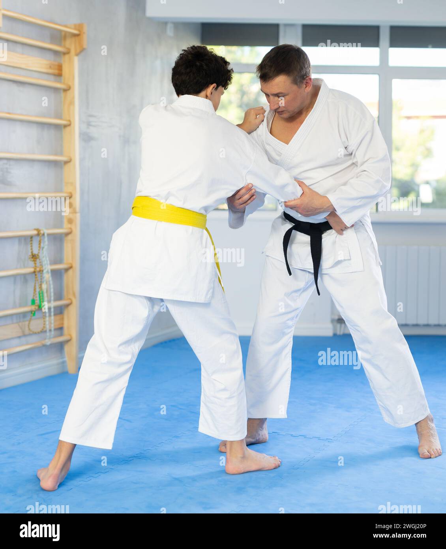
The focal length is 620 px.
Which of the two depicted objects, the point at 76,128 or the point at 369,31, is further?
the point at 369,31

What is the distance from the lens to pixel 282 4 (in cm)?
434

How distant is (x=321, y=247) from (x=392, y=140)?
3011mm

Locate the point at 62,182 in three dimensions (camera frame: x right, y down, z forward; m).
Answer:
(-0.95, -0.54, 3.67)

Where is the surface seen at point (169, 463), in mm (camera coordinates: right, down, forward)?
(-195, 687, 2264)

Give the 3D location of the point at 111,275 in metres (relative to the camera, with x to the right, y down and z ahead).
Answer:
(-0.36, 0.00, 2.00)

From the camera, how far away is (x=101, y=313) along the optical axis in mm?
2006

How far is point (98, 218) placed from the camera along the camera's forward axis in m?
3.99

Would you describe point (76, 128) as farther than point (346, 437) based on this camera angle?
Yes

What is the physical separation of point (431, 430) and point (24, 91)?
8.72ft

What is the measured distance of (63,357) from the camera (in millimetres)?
3711

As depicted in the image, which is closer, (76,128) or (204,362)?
(204,362)

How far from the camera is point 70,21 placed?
3666 mm

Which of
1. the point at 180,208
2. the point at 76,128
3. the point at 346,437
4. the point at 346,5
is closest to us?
the point at 180,208

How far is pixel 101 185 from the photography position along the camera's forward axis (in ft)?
13.1

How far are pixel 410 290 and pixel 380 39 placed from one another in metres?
1.98

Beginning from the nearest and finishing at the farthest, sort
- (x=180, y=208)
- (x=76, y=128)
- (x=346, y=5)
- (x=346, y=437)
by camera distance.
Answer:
(x=180, y=208), (x=346, y=437), (x=76, y=128), (x=346, y=5)

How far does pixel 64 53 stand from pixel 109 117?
0.57 meters

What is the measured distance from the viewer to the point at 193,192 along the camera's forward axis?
195 cm

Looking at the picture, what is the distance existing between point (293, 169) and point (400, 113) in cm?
301

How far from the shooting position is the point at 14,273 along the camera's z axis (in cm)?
329

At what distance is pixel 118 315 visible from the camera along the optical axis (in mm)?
1991

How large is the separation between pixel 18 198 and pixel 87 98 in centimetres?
83
